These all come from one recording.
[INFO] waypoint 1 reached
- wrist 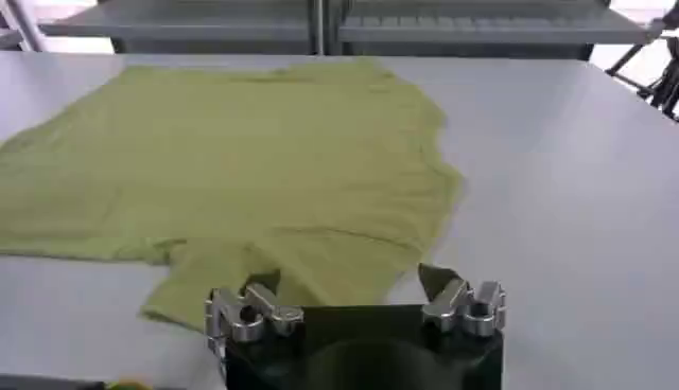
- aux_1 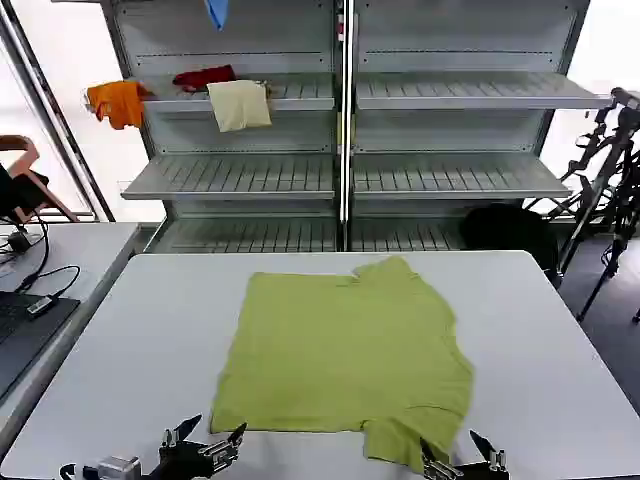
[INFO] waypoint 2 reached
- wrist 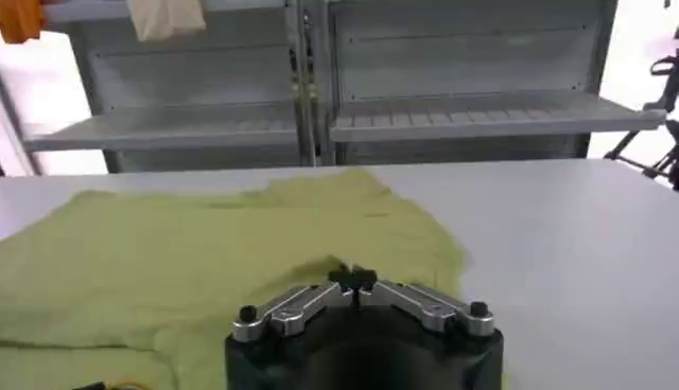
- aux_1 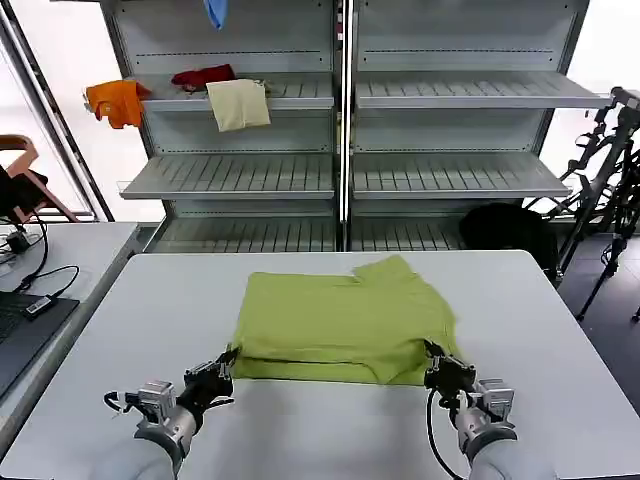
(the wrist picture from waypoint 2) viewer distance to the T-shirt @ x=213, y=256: 368 mm
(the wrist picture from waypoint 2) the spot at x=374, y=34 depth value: 1226 mm
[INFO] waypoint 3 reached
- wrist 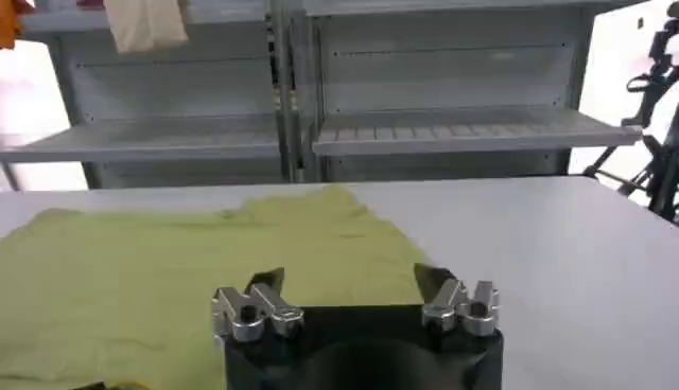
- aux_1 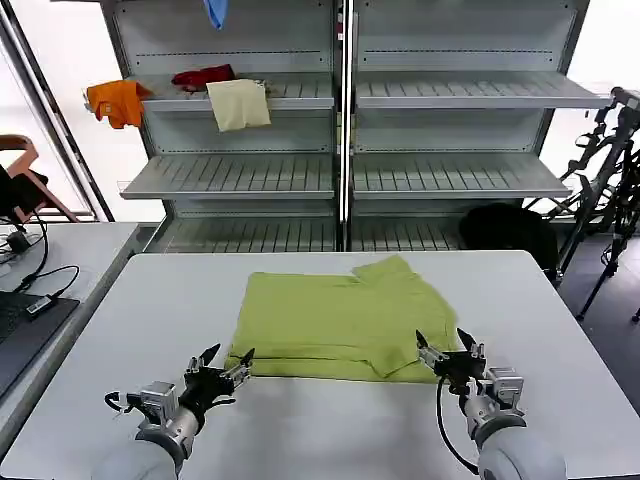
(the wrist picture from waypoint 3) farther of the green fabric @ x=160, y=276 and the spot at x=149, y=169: the spot at x=149, y=169
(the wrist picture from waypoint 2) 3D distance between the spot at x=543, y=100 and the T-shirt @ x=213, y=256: 1196 mm
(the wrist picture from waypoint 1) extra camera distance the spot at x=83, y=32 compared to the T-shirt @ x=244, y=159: 708 mm
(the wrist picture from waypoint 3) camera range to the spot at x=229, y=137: 1108 mm
